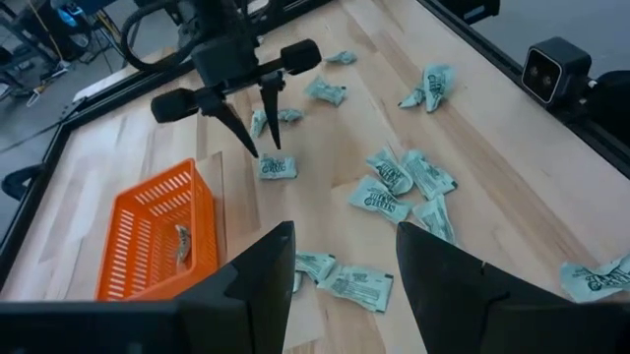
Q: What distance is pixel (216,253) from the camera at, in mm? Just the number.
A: 347
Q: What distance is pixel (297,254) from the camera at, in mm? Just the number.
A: 309
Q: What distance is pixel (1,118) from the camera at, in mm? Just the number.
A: 3410
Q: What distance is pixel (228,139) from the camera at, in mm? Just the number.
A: 463
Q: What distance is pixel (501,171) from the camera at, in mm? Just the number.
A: 291
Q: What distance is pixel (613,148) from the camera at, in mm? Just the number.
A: 267
